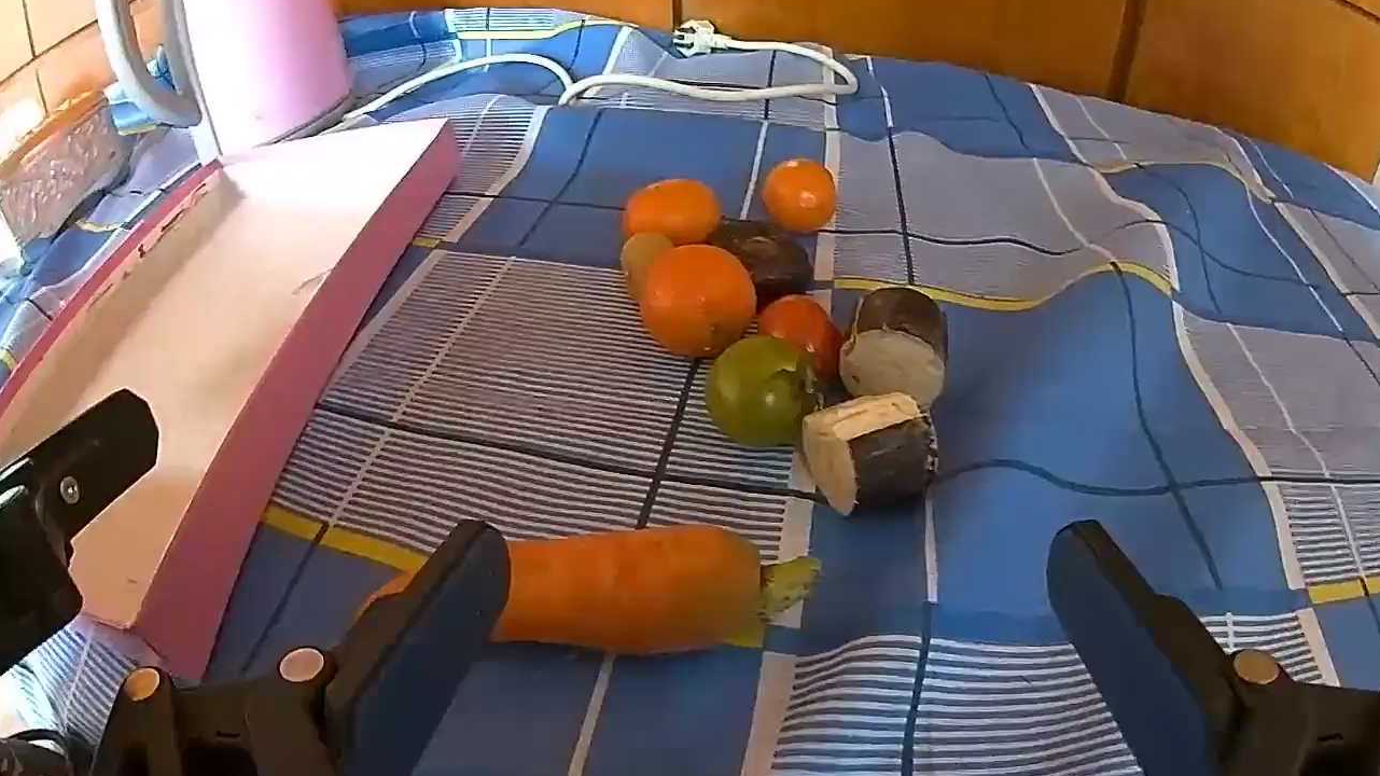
Wider than 2.2 cm? I mean the biggest orange at pixel <698, 292>. Answer: yep
Compare the depth of the green tomato at pixel <758, 380> and the blue checked cloth. Which is farther? Answer: blue checked cloth
Can you estimate how wide the green tomato at pixel <758, 380> actually is? Report lengths in centimeters. Answer: 3.2
What's the z-distance of the carrot from the camera? Report lengths in centimeters. Answer: 13.4
The biggest orange at pixel <698, 292> is how far from the camera? Report lengths in centimeters. Answer: 22.0
